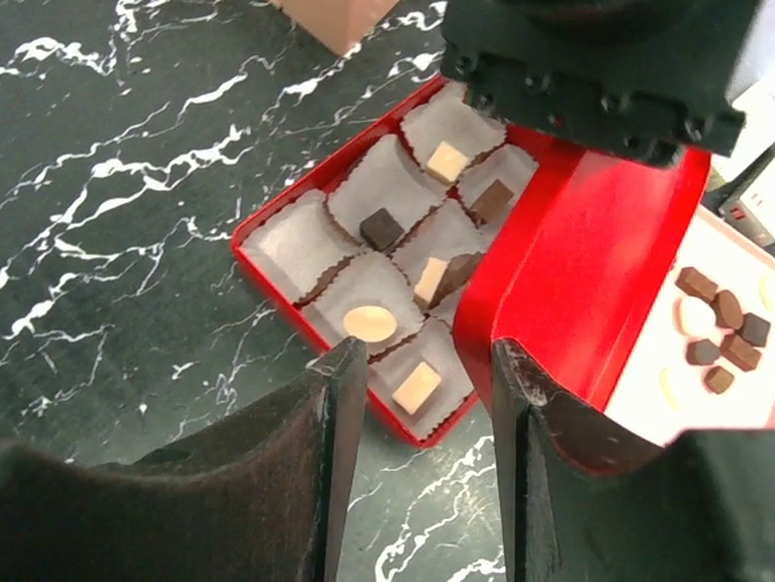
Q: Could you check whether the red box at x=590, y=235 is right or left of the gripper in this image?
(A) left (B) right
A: B
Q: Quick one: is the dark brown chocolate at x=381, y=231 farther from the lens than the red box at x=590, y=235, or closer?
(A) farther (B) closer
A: A
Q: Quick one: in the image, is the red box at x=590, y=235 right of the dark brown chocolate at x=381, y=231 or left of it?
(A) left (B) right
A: B
